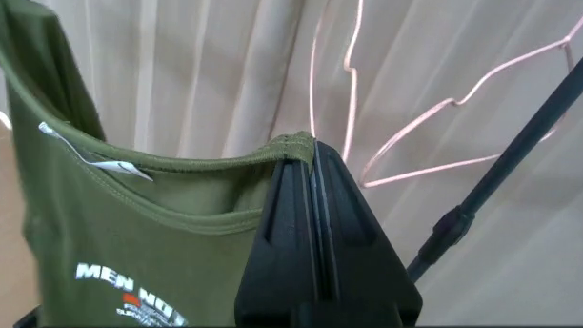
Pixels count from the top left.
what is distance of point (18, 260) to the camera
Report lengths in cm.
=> 95.9 cm.
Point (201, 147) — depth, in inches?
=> 39.6 in.
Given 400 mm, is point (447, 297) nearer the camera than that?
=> No.
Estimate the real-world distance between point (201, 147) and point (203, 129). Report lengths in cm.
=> 7.2 cm.
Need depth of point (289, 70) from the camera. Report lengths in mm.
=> 778 mm.
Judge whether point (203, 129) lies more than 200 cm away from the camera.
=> No.
